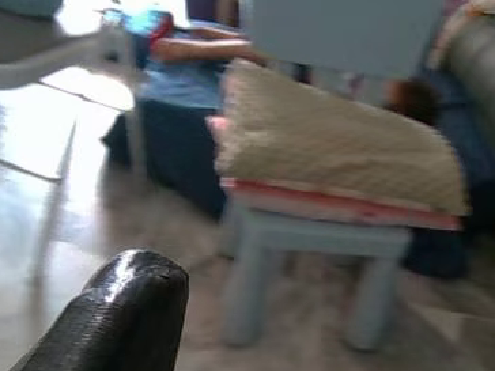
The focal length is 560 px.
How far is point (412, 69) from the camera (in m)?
1.047
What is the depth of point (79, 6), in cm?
105.4
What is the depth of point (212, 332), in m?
1.041
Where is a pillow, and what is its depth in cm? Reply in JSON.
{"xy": [342, 148], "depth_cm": 89.3}
